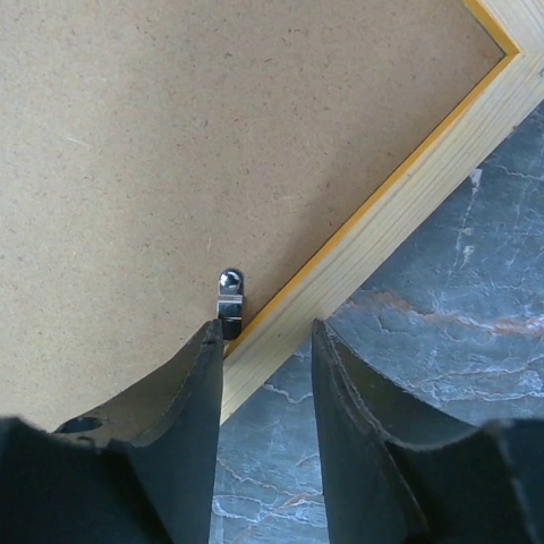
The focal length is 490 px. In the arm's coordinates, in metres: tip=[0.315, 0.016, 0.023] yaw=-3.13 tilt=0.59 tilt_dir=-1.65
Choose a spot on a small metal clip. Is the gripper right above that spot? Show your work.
Small metal clip: at (229, 292)
Where the gripper would land: (266, 319)
Gap right in the picture ≈ -0.011 m
Gap up in the picture ≈ 0.008 m
Picture right, in the arm's axes = (cos(yaw), sin(yaw)) = (cos(-3.13), sin(-3.13)) = (-1.000, -0.012)
Picture up, in the arm's axes = (-sin(yaw), cos(yaw)) = (0.012, -1.000)
Move = gap right · picture right + gap up · picture up = -0.011 · (-1.000, -0.012) + 0.008 · (0.012, -1.000) = (0.011, -0.008) m
Target = tip + move = (0.315, 0.016) + (0.011, -0.008) = (0.326, 0.008) m
Distance to move = √(0.011² + (-0.008)²) = 0.014 m
Lined up (within 0.02 m)? 0.014 < 0.02, so yes
